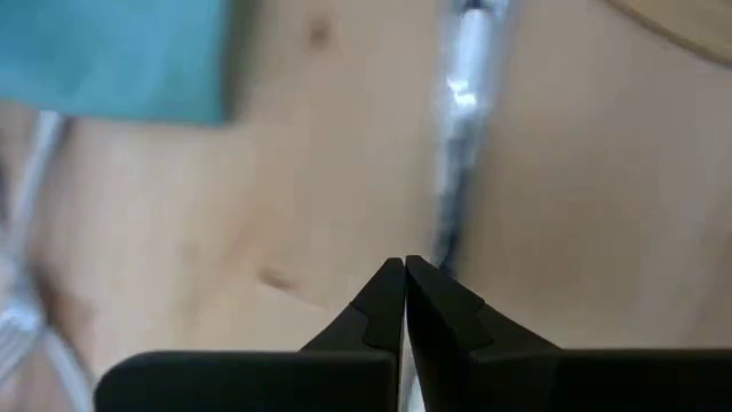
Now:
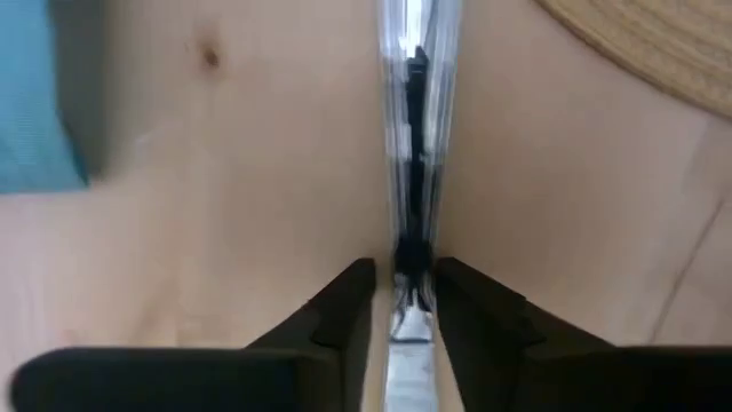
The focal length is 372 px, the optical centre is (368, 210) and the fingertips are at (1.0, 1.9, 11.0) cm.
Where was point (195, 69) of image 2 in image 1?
[305, 40]
